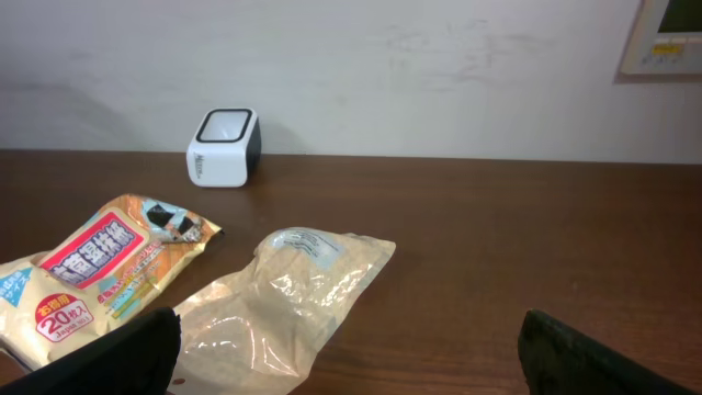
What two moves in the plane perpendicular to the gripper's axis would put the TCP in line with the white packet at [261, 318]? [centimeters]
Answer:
Move the gripper 6.6 centimeters to the left and 12.3 centimeters down.
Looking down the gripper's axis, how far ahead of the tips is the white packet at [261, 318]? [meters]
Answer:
Around 0.132 meters forward.
